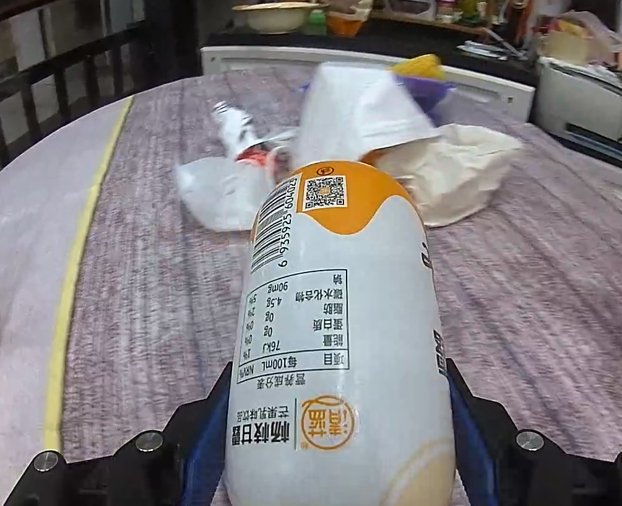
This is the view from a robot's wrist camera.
The spot at pixel (406, 267) — depth?
(A) 2.0 centimeters
(B) 4.3 centimeters
(C) 9.5 centimeters
Answer:
C
Would the spot at pixel (127, 171) be farther from the viewpoint than the spot at pixel (136, 362)?
(A) No
(B) Yes
Answer:
B
Need the farther of the spot at pixel (327, 436) and the spot at pixel (524, 91) from the camera.
(A) the spot at pixel (327, 436)
(B) the spot at pixel (524, 91)
Answer:
B
Tell me the distance from the viewpoint to the spot at pixel (83, 262).
(A) 37.0 centimeters
(B) 85.4 centimeters
(C) 24.4 centimeters
(D) 56.2 centimeters
Answer:
C
Tell me the distance between the spot at pixel (524, 91) and the spot at pixel (83, 262).
(A) 76.5 centimeters
(B) 133.5 centimeters
Answer:
A
From the camera, how far is the spot at pixel (138, 100)?
(A) 53.4 centimeters
(B) 17.7 centimeters
(C) 37.0 centimeters
(D) 25.6 centimeters
Answer:
A
Based on this photo, what's the distance between the spot at pixel (136, 362) and the spot at pixel (406, 267)?
(A) 15.8 centimeters
(B) 27.6 centimeters
(C) 48.4 centimeters
(D) 84.9 centimeters
Answer:
A
